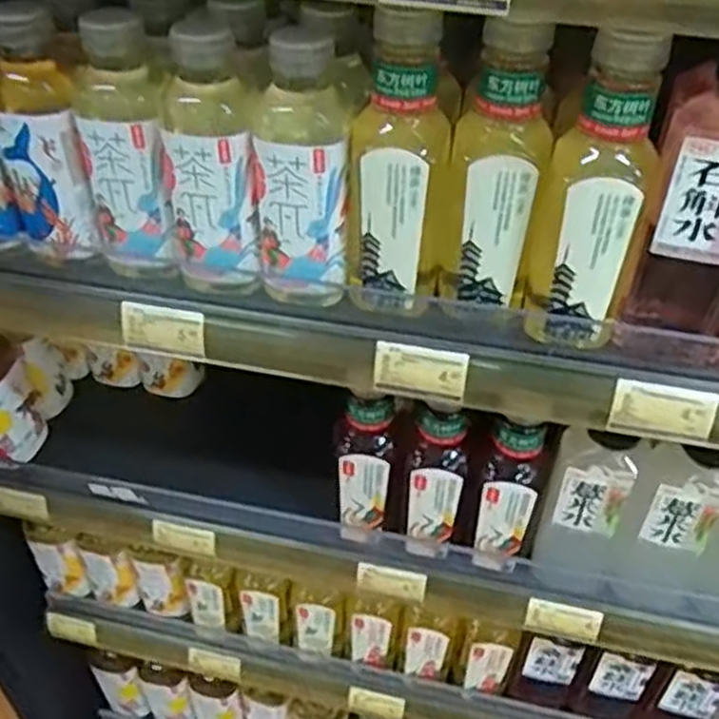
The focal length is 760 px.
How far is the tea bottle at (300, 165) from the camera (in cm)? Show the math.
Edges: (300, 25), (300, 304)
Actual size ≈ 19.1 cm
Size in the image = 304 − 25 = 279 px
Distance = focal length × actual size / size in the image = 760 × 19.1 / 279 = 52.0 cm
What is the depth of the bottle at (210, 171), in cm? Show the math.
Edges: (200, 12), (215, 293)
Actual size ≈ 19.9 cm
Size in the image = √((215 − 200)² + (293 − 12)²) = 281 px
Distance = focal length × actual size / size in the image = 760 × 19.9 / 281 = 53.8 cm
